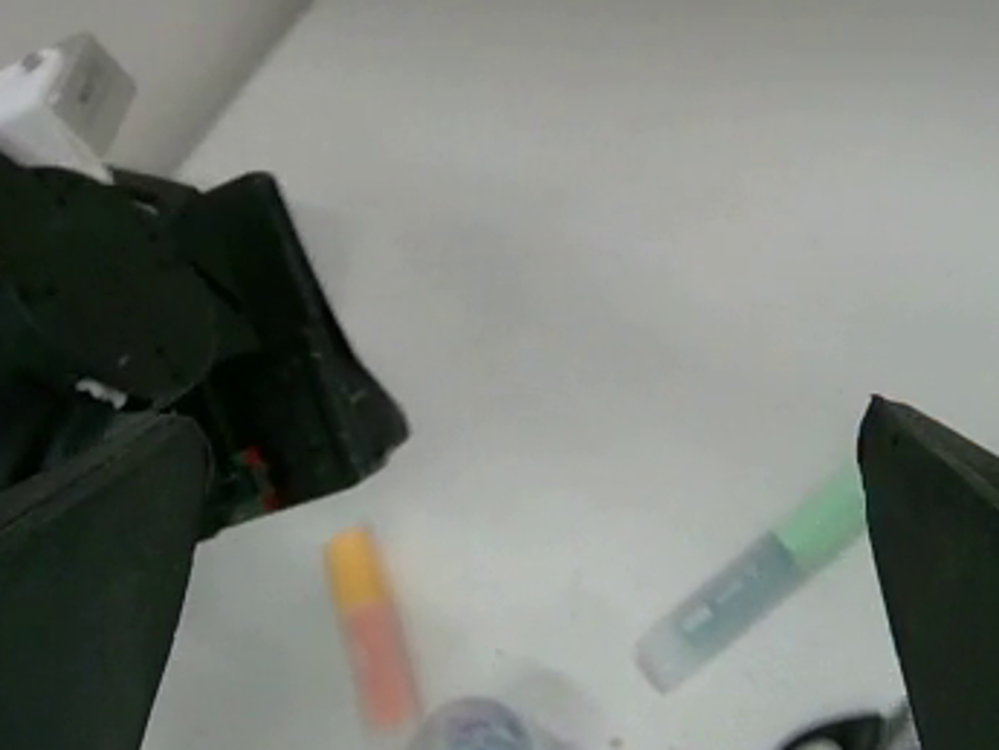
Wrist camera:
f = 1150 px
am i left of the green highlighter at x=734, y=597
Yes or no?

Yes.

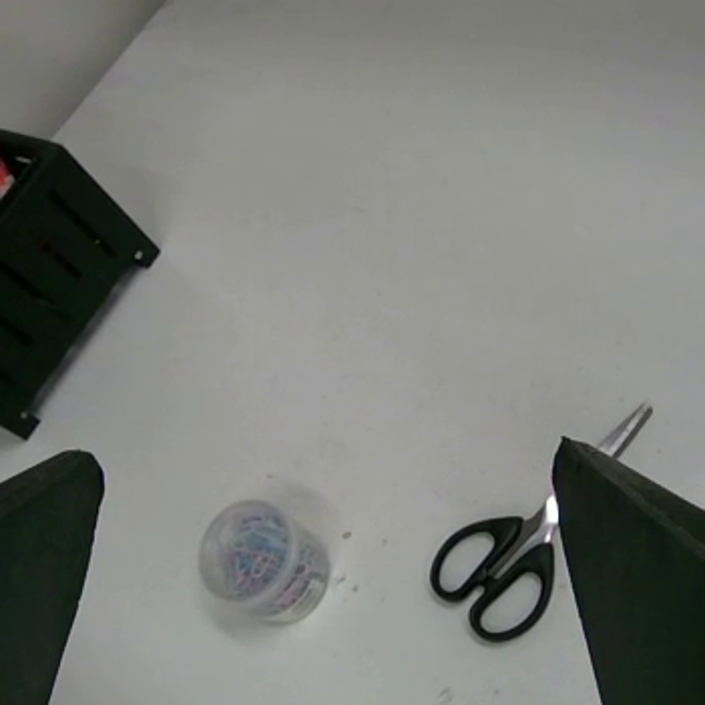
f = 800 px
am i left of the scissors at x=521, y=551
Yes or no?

Yes.

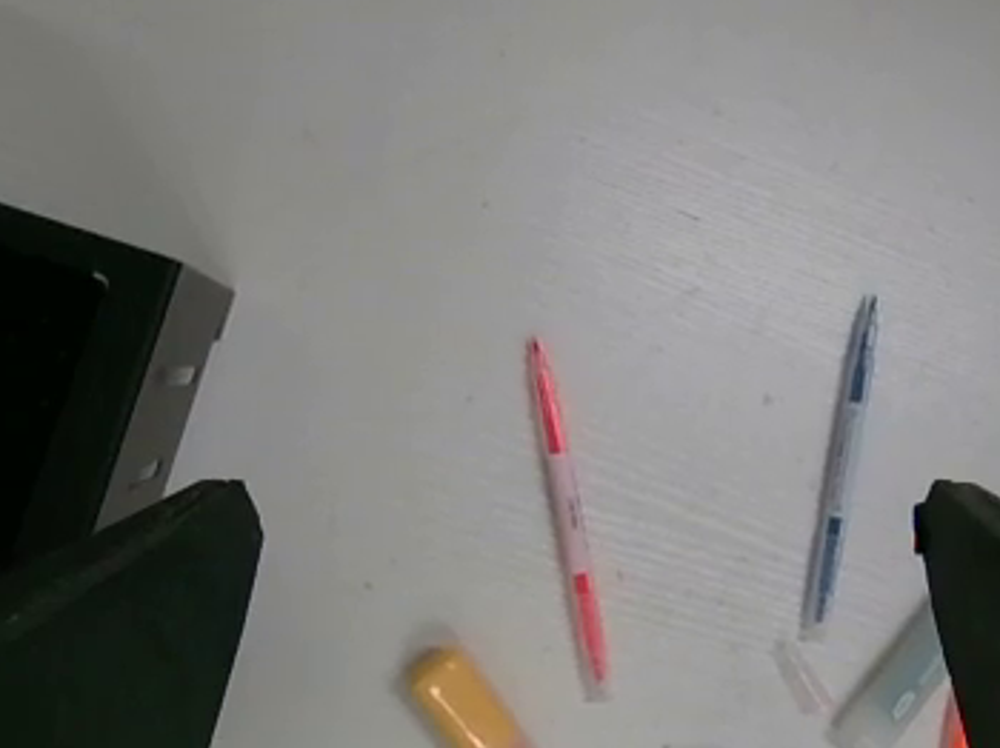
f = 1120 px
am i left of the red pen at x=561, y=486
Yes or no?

No.

